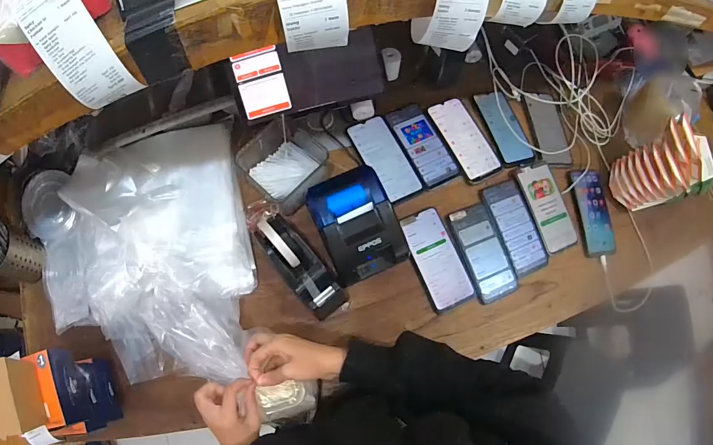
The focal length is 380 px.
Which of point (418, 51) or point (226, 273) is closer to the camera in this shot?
point (226, 273)

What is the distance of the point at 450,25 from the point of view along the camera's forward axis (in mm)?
335

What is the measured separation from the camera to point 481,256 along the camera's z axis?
24.10 inches

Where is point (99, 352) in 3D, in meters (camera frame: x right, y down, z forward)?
(-0.451, 0.225, 0.536)

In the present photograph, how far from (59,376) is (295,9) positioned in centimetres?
57.4

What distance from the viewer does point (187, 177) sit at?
1.943 feet

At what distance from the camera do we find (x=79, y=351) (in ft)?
1.753

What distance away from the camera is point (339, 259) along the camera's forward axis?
1.802 ft

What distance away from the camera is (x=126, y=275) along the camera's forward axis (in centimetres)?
51.6

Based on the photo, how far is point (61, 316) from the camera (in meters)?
0.546

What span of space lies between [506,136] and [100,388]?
84.2 centimetres

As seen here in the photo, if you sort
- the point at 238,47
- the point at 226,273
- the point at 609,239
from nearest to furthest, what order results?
the point at 238,47
the point at 226,273
the point at 609,239

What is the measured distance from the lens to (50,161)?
570mm

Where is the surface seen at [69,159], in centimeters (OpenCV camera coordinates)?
(-54.7, -13.3, 58.2)

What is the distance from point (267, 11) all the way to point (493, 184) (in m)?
0.498

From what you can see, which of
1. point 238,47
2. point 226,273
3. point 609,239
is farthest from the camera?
point 609,239

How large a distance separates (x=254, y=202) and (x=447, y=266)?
34.2cm

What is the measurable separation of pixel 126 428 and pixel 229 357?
0.304 metres

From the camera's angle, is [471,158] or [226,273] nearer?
[226,273]

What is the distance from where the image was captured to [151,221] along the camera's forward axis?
57.0 cm

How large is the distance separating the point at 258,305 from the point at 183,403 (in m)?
0.209

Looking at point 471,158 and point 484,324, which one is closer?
point 484,324

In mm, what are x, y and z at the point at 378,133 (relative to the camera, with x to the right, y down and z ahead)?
(40, -158, 672)
